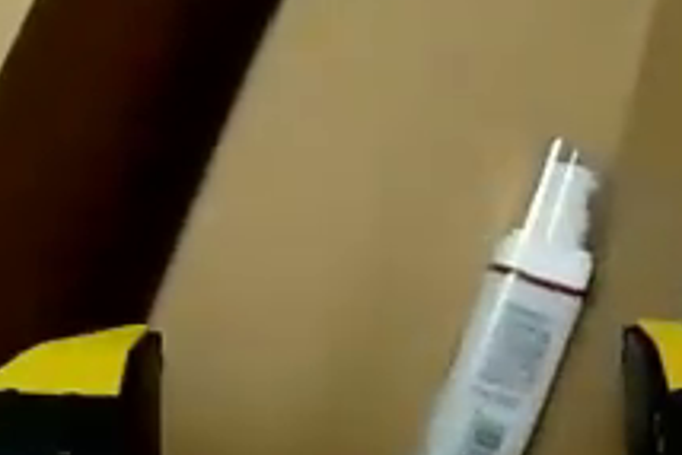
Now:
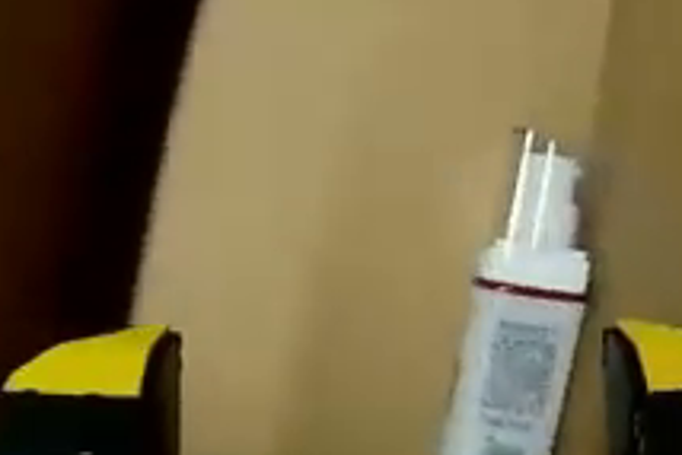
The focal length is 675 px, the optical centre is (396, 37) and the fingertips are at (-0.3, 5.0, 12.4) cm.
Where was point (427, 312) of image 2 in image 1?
[441, 293]
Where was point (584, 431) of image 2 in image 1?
[580, 415]
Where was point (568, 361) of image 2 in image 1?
[561, 347]
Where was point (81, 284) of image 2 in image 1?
[130, 233]
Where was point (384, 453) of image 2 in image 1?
[383, 416]
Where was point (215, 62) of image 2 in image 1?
[284, 54]
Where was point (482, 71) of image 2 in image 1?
[526, 91]
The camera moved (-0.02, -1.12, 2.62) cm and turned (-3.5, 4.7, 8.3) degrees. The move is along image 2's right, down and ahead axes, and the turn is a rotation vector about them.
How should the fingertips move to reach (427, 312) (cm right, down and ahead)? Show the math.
Match in image 1: (441, 293)
Lens distortion: noticeable, but triangulation still works here
Corrected for the turn = (441, 293) rotated by (3.5, -4.7, -8.3) degrees = (418, 241)
Shift in y = 241 - 312 = -71 px
Pixels from centre = 241 - 37 = 204 px
Depth = (focal length · move down - pixels from centre · move ahead) / shift = (675 · (-1.12) - 204 · 2.62) / (-71) = (-756 - 534.48) / (-71) = -1290.48 / (-71) = 18.2 cm
Right of the camera ≈ 0.9 cm
Down from the camera ≈ 7.9 cm
From the fingertips = (right, down, depth) - fingertips = (0.9, 7.9, 18.2) - (-0.3, 5.0, 12.4) = (1.2, 2.9, 5.8) cm
Between the fingers? no
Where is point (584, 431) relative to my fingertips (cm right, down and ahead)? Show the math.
Match in image 1: (580, 415)
Lens distortion: too large to triangulate
Estimated depth ≈ 13.9 cm
Right of the camera ≈ 4.6 cm
Down from the camera ≈ 9.6 cm
From the fingertips = (right, down, depth) - fingertips = (4.6, 9.6, 13.9) - (-0.3, 5.0, 12.4) = (4.9, 4.6, 1.5) cm
Between the fingers? no
